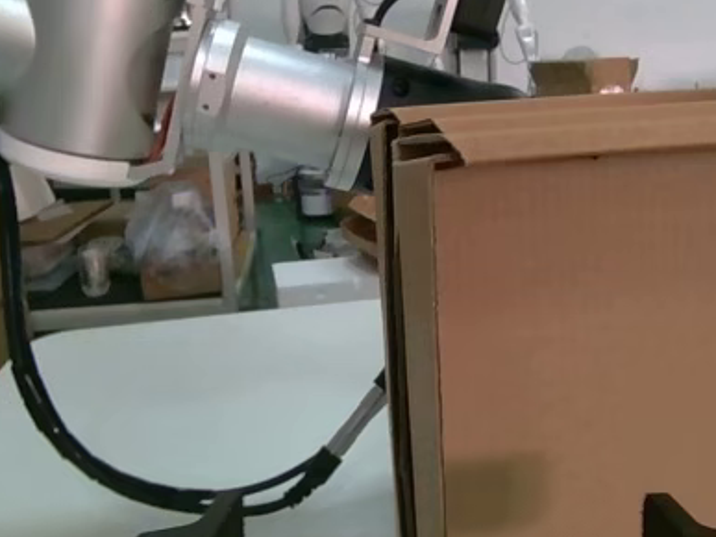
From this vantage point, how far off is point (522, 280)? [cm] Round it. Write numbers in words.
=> Twenty-one centimetres.
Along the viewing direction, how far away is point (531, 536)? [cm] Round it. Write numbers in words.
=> Twenty-two centimetres.
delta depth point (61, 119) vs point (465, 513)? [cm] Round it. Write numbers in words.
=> Twelve centimetres.
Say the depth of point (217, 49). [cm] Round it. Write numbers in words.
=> Thirty-five centimetres.
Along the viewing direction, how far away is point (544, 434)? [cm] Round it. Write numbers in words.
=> Twenty-two centimetres.
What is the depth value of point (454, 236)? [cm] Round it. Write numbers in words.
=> Twenty-one centimetres.
